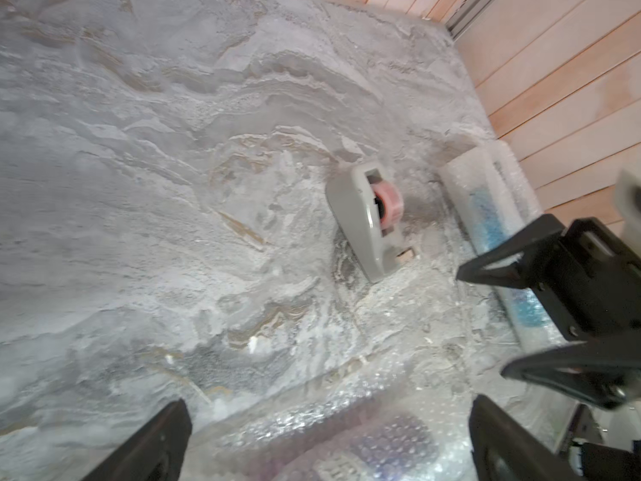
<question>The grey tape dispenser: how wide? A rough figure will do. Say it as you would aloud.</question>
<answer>Seven centimetres</answer>
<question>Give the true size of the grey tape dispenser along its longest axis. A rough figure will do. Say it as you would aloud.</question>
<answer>Eleven centimetres</answer>
